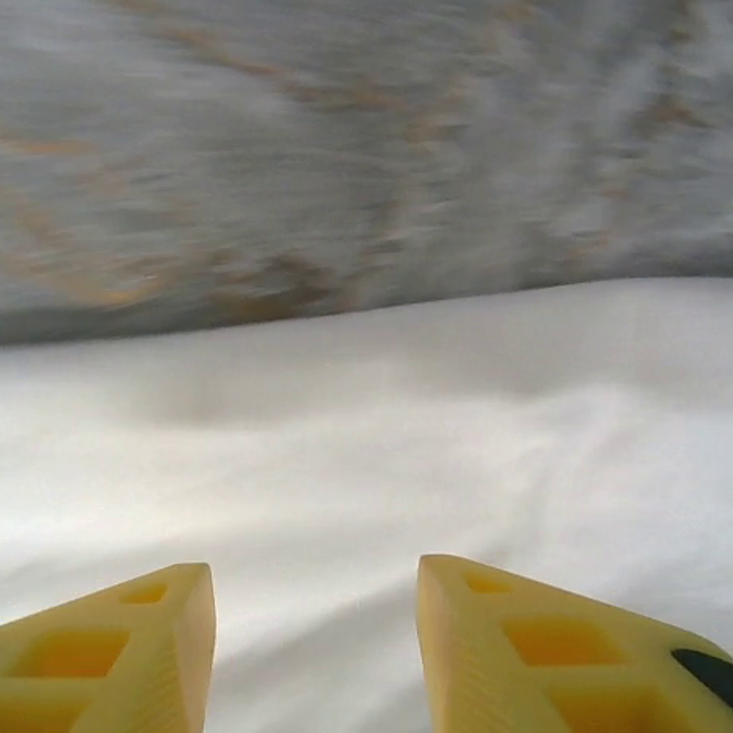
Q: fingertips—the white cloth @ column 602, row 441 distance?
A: 0.073 m.
